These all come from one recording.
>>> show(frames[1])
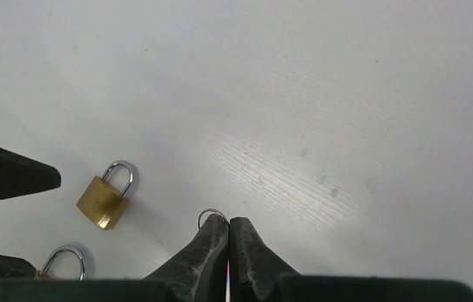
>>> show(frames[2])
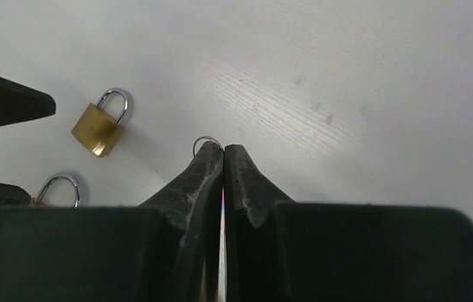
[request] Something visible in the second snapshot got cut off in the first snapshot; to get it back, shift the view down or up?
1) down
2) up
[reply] 1
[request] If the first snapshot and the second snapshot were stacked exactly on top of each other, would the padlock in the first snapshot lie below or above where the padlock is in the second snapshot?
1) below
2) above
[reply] 1
